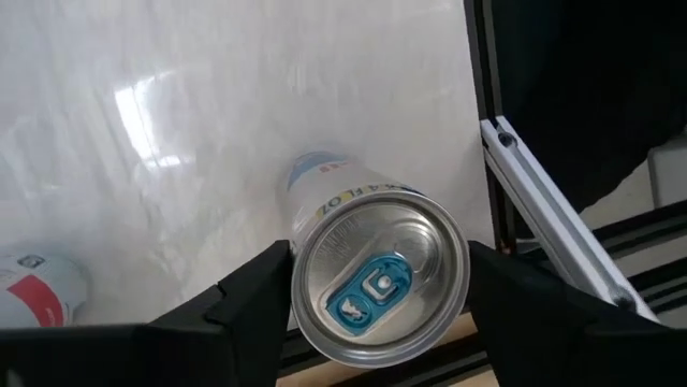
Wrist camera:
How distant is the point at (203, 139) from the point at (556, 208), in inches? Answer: It comes to 8.6 inches.
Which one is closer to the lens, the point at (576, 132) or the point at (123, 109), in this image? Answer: The point at (123, 109) is nearer the lens.
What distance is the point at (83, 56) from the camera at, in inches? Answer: Around 7.3 inches.
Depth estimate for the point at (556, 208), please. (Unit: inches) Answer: Close to 8.1 inches.
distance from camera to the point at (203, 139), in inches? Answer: I'd say 8.3 inches.
